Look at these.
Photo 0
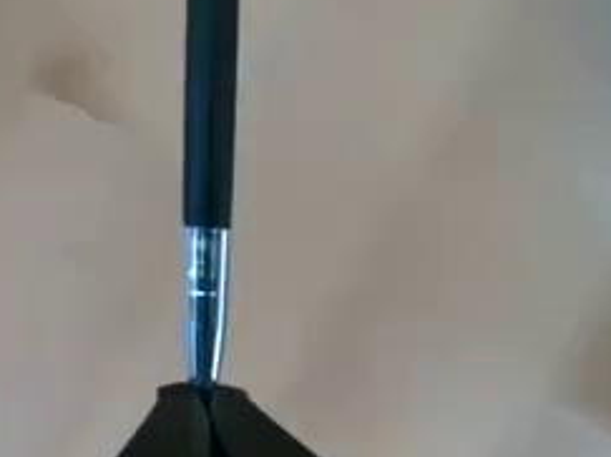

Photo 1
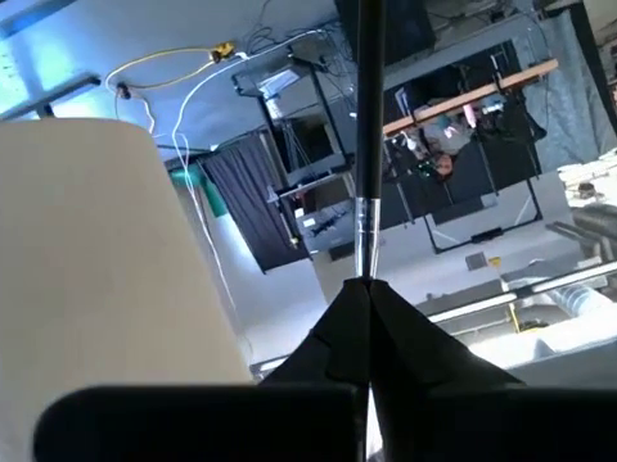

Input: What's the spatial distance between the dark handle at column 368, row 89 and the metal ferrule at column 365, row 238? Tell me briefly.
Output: 3.6 centimetres or so.
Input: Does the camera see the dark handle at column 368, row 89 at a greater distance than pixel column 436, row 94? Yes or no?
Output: No
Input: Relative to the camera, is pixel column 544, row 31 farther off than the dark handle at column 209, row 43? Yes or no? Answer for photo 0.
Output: Yes
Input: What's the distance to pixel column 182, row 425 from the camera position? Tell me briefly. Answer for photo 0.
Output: Somewhere near 8.9 centimetres.
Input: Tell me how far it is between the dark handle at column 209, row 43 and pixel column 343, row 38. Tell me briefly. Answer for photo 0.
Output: Straight line: 9.4 centimetres.
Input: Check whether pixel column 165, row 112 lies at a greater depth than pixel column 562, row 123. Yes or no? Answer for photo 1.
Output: No
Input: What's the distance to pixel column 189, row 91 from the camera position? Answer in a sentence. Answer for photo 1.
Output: I'd say 308.3 centimetres.
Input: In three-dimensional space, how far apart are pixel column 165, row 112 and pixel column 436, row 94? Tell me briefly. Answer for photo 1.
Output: Around 204.8 centimetres, point to point.
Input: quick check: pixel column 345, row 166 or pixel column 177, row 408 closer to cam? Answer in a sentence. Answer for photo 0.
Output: Pixel column 177, row 408 sits closer.
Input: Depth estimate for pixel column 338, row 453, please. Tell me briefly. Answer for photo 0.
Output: Approximately 24.0 centimetres.
